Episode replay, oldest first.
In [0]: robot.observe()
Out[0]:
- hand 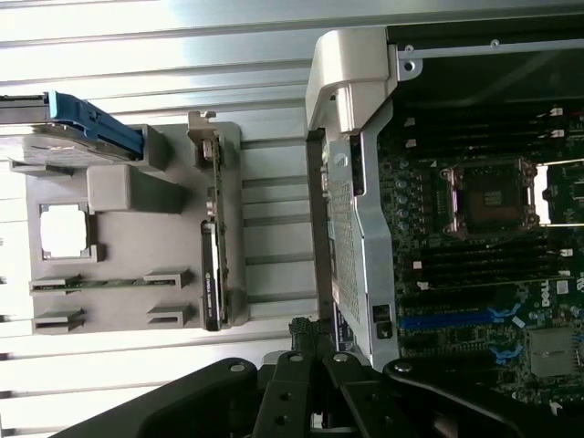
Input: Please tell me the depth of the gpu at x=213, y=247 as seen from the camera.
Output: 11.3 inches.
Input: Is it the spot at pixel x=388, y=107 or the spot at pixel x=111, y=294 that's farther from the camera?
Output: The spot at pixel x=111, y=294.
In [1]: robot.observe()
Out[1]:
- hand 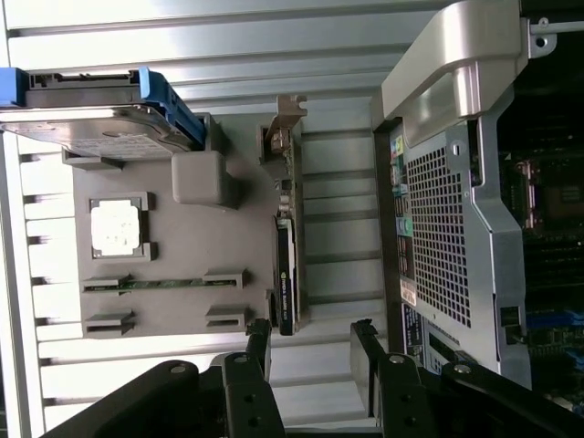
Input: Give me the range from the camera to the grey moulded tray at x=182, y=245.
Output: 13.5 inches.
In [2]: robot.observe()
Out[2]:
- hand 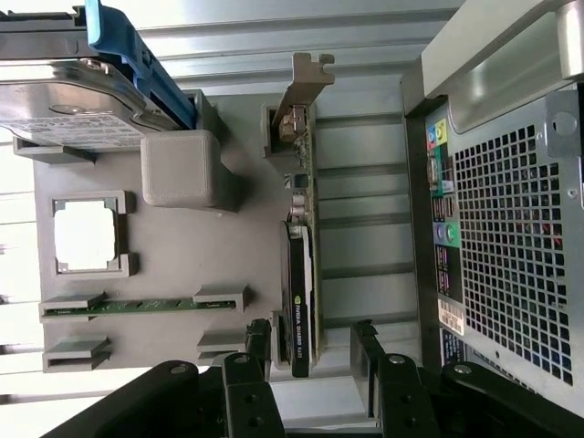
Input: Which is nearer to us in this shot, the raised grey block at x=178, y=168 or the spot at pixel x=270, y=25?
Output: The raised grey block at x=178, y=168.
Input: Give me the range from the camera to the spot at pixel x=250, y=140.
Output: 11.0 inches.
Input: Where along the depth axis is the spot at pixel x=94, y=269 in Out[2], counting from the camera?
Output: 10.4 inches.
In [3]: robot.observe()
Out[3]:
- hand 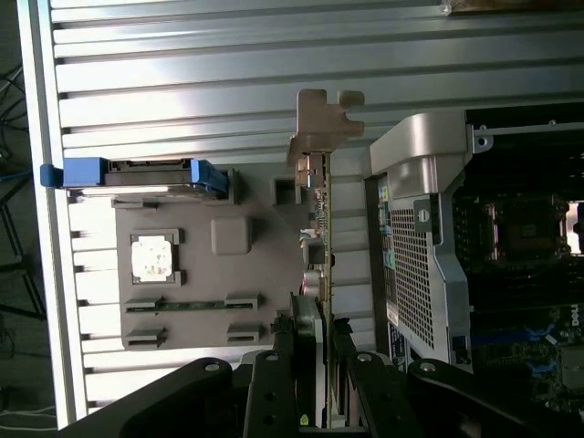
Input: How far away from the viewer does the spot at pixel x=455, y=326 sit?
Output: 9.9 inches.
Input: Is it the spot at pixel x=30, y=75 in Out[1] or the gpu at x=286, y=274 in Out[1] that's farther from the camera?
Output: The gpu at x=286, y=274 in Out[1].
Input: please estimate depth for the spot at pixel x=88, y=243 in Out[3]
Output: 16.4 inches.
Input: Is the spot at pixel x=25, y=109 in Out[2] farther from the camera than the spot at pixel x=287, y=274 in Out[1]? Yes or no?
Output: No.
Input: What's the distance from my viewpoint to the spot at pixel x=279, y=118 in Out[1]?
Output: 9.1 inches.
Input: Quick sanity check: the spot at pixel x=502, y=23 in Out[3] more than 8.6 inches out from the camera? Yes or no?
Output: Yes.
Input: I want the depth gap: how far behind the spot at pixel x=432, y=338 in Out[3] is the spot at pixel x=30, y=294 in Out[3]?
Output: 39.8 inches.
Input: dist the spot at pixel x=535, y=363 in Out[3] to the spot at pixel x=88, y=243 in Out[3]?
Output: 20.9 inches.
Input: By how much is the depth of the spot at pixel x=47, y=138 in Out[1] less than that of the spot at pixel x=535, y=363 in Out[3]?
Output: 6.7 inches.
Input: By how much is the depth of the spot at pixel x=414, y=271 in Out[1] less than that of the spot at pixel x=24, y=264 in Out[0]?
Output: 2.9 inches.
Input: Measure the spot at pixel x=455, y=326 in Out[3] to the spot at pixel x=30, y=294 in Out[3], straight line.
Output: 59.1 inches.
